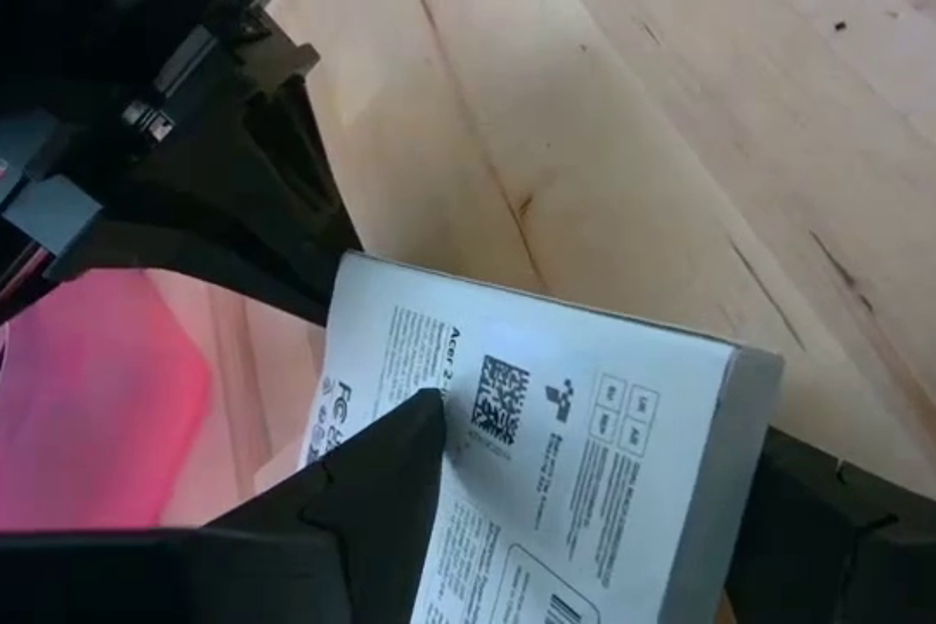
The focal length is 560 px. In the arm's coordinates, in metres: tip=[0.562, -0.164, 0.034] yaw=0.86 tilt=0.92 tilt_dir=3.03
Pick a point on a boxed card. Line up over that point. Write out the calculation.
Boxed card: at (541, 468)
Spot straight below the gripper: (562, 416)
Gap right in the picture ≈ 0.006 m, after correcting for the viewing angle (in raw pixels, the point is left of the landing spot)
Gap up in the picture ≈ -0.011 m
Picture right, in the arm's axes = (cos(yaw), sin(yaw)) = (cos(0.86), sin(0.86)) = (0.652, 0.758)
Picture up, in the arm's axes = (-sin(yaw), cos(yaw)) = (-0.758, 0.652)
Move = gap right × picture right + gap up × picture up = 0.006 × (0.652, 0.758) + (-0.011) × (-0.758, 0.652) = (0.012, -0.003) m
Goal = tip + move = (0.562, -0.164) + (0.012, -0.003) = (0.574, -0.167) m
Length of the move = √(0.012² + (-0.003)²) = 0.012 m
Lined up to begin with (within 0.02 m)? 0.012 < 0.02, so yes
